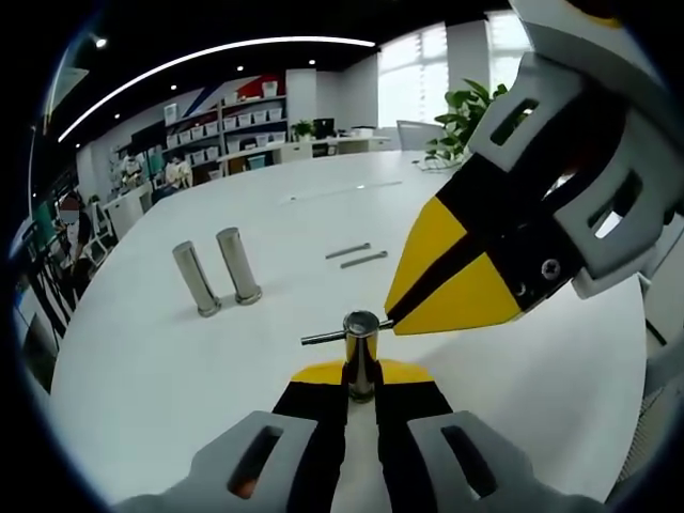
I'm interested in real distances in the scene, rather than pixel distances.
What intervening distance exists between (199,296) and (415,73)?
12.894ft

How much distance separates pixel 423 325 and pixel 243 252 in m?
0.151

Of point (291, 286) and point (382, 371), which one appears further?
point (291, 286)

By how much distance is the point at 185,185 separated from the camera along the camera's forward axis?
2.895 meters

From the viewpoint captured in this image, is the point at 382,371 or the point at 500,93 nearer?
the point at 382,371

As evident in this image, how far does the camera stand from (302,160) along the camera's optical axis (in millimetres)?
919

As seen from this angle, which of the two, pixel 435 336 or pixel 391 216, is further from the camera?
pixel 391 216

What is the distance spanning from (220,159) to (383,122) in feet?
9.401

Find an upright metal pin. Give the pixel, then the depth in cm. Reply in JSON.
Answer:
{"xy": [361, 344], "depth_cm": 8.7}

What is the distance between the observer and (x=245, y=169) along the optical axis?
12.257 ft

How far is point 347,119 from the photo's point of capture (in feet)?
14.739

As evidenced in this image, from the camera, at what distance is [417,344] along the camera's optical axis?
146 mm

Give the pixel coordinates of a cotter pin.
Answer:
(321,338)

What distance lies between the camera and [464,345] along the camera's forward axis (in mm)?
140

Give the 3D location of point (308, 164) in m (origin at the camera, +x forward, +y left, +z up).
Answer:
(0.834, 0.192, 0.391)

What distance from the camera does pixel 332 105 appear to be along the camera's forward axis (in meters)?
4.410

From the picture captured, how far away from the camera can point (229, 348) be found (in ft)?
0.461

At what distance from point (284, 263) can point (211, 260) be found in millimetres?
108

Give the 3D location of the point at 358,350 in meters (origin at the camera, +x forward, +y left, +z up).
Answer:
(0.089, -0.001, -0.036)
